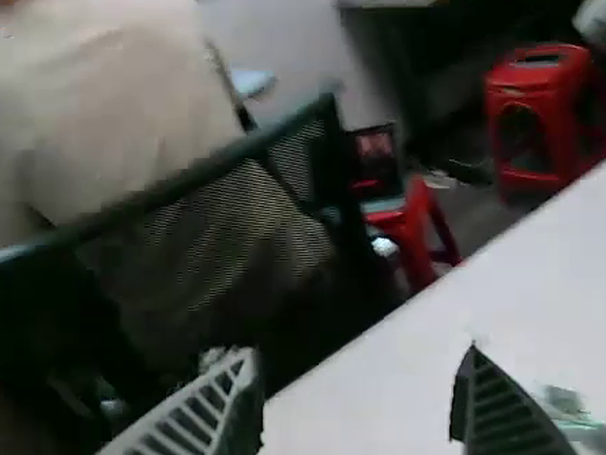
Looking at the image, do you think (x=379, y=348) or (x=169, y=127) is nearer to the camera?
(x=379, y=348)

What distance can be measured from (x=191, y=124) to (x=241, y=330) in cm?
30.3

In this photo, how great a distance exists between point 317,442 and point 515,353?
0.18 meters

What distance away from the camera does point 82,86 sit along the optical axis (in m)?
0.74

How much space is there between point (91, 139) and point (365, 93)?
1.73m

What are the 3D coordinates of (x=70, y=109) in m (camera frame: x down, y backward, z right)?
(-0.140, -0.736, -0.277)

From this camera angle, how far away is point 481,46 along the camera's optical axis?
6.716 ft

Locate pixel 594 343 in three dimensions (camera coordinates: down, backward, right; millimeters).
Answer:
(94, -499, 236)

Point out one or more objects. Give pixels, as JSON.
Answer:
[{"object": "black chair", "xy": [176, 232]}]

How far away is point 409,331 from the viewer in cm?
58.3

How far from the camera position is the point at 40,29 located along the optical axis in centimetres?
73.5

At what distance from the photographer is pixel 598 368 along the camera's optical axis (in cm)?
47.9

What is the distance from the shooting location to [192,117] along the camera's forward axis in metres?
0.82

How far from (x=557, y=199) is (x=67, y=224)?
578 mm

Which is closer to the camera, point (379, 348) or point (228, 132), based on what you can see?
point (379, 348)

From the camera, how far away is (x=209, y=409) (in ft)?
0.35

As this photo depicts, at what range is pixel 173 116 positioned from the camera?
804 millimetres

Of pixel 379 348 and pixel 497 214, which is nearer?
pixel 379 348
